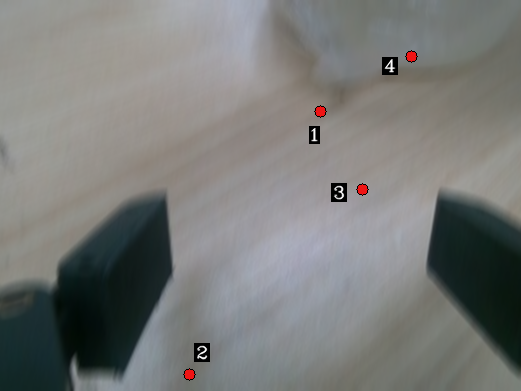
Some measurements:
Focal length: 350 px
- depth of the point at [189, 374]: 0.111m
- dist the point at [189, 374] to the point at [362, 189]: 0.092m
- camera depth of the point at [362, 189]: 0.143m
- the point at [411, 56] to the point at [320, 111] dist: 0.045m
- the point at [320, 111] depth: 0.163m
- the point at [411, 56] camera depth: 0.153m
